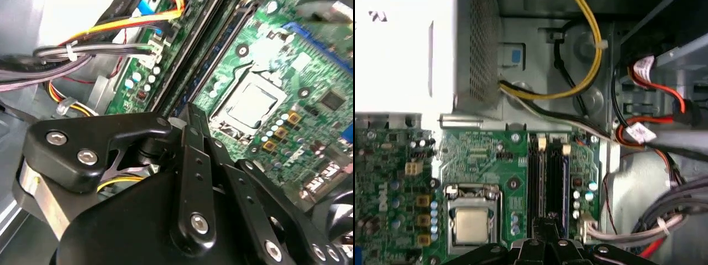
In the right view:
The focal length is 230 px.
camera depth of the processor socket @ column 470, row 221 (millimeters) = 212
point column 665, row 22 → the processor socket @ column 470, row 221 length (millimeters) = 218
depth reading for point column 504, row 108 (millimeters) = 227
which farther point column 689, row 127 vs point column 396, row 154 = point column 396, row 154
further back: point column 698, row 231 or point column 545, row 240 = point column 698, row 231
